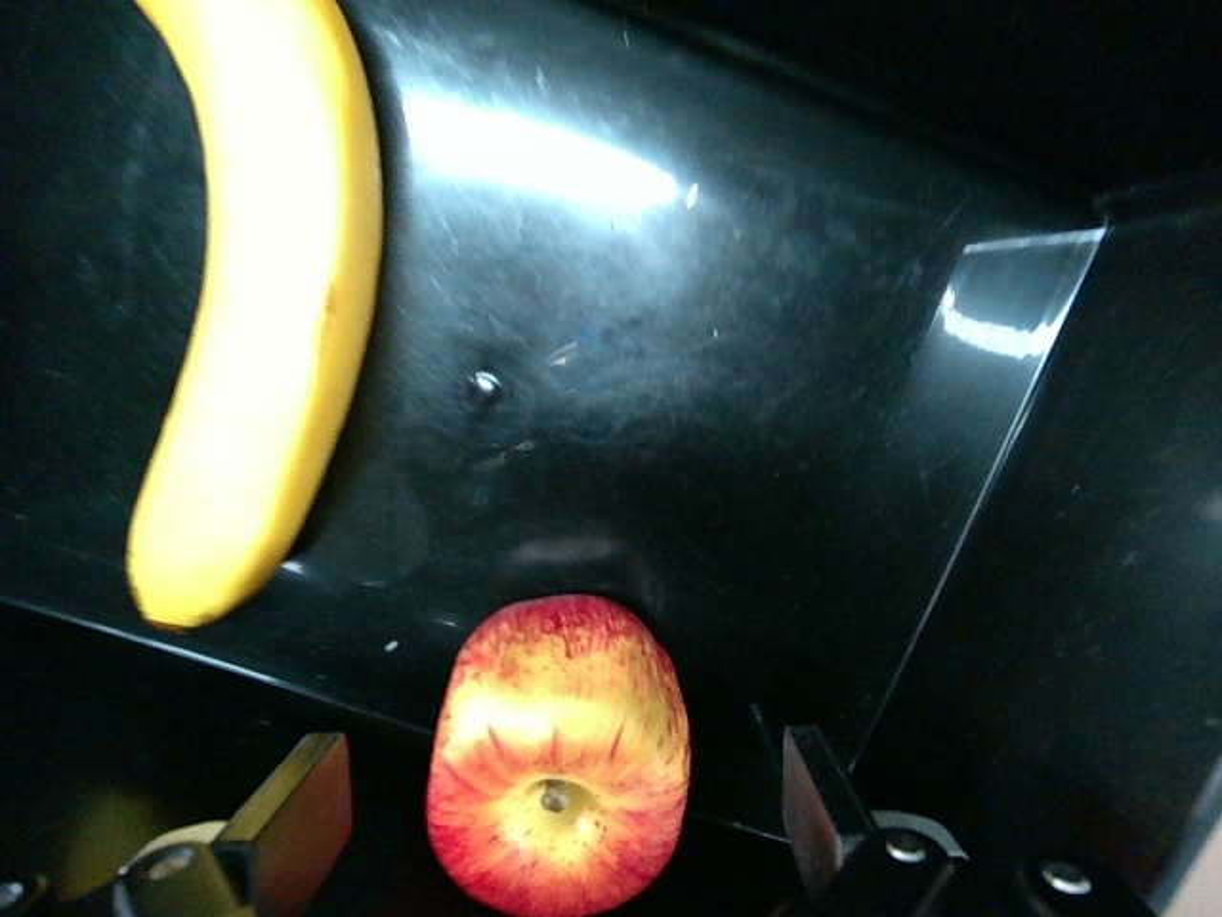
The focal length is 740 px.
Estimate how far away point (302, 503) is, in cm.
19.4
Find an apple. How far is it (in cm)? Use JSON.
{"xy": [562, 746], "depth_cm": 16.7}
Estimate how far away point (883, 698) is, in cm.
23.8
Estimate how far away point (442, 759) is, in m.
0.171
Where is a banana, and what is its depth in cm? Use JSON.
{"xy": [273, 75], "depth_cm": 16.3}
